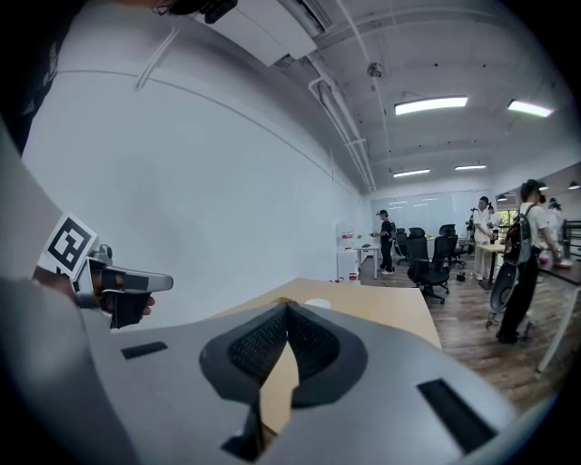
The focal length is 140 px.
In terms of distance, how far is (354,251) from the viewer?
79.76 inches

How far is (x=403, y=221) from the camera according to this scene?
391.8 centimetres

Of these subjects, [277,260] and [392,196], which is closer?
[277,260]

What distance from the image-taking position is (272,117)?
3.578ft

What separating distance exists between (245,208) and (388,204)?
5.12 metres

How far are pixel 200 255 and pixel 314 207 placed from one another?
1321 millimetres

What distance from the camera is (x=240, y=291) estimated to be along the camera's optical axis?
2.585 ft

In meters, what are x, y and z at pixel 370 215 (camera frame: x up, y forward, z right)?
(0.668, 4.612, 2.956)

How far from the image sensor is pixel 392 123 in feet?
7.08

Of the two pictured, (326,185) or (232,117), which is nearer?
(232,117)

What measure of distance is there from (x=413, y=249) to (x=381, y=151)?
328.3cm

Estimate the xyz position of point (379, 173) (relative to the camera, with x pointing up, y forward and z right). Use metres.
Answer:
(2.178, 4.242, 3.246)

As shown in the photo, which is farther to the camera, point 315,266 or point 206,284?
point 315,266

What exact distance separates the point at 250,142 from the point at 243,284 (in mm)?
1009

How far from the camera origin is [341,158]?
288.4 centimetres

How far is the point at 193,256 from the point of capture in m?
0.59

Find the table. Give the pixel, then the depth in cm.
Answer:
(389, 305), 59.9 cm

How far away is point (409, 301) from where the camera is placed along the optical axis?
581 mm
